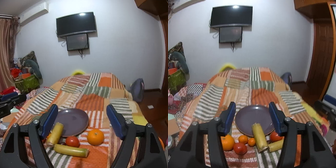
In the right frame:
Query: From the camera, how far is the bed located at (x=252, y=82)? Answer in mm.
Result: 664 millimeters.
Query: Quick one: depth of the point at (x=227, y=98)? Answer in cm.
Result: 48.9 centimeters.
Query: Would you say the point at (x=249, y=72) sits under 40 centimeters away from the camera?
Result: No.
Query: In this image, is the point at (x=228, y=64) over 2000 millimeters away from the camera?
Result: No.
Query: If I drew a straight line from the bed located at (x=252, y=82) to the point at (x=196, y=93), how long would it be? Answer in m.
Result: 0.652 meters.
